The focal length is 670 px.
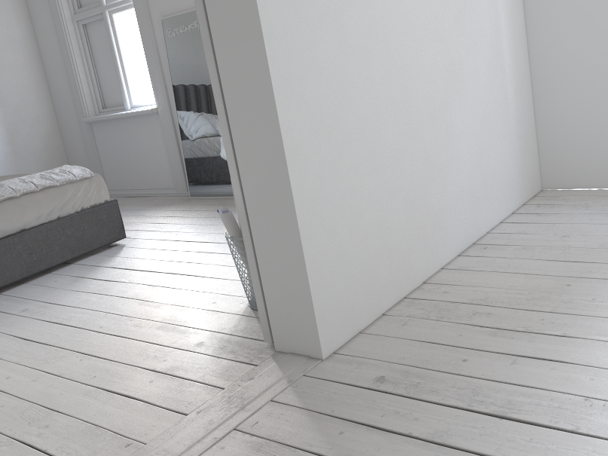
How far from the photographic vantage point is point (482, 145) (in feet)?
11.2

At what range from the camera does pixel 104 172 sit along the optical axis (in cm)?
675

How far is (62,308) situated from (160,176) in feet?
9.47

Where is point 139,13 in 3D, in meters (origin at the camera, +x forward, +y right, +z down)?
(5.69, -1.43, -1.86)

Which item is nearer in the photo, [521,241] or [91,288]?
[521,241]

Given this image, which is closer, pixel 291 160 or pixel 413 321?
pixel 291 160

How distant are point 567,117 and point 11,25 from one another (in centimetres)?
538

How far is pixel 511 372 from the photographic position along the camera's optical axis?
6.83 ft

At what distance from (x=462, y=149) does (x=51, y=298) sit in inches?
92.6

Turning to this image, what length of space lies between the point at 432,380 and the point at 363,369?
247 mm

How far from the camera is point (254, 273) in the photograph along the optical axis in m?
2.48

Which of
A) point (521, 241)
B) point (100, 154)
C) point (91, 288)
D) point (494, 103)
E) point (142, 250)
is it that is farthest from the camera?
point (100, 154)

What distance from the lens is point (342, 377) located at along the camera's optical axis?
7.33 feet

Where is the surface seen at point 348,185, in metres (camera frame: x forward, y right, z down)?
(2.48, 0.16, -0.16)

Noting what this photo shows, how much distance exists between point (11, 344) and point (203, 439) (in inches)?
60.0

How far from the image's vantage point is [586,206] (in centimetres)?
359

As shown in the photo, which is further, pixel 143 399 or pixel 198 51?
pixel 198 51

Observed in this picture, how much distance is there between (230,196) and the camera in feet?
18.2

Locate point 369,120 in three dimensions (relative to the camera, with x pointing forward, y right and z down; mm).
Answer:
(2587, 254, -418)

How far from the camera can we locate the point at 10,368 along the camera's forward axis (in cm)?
282

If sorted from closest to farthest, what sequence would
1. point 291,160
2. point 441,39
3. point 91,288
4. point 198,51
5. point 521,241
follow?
point 291,160
point 441,39
point 521,241
point 91,288
point 198,51

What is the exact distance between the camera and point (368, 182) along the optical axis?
2.59 metres

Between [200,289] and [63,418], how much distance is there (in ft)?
3.90
